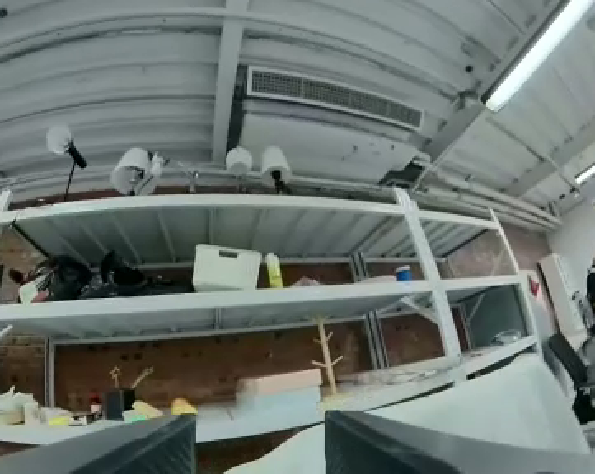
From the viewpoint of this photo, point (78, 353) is 3 ft away.
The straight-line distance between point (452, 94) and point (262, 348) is 8 ft.
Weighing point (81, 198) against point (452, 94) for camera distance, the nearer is point (81, 198).
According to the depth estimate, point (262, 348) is 4 ft from the camera.
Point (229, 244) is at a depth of 4 ft.
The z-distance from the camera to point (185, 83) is 5 ft.
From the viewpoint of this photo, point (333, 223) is 4 ft away.
